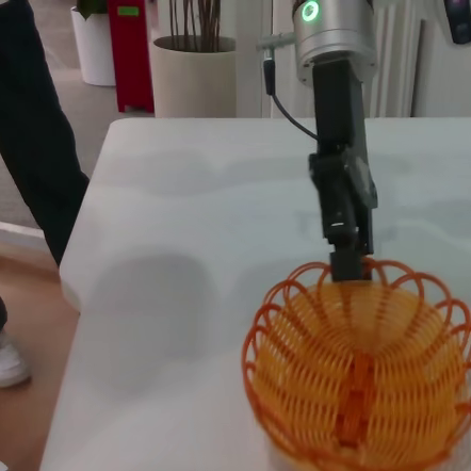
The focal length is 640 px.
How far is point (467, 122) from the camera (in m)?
0.876
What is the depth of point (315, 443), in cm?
32.8
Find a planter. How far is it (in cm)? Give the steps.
Location: (194, 84)
Endpoints: (151, 76), (234, 76)
Apparent size = 234 - 151 = 83 px
Actual size: about 30.2 cm
Depth = focal length * actual size / apparent size = 640 * 30.2 / 83 = 232.9 cm
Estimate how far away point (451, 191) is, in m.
0.658
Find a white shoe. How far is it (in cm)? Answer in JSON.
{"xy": [5, 370], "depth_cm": 149.3}
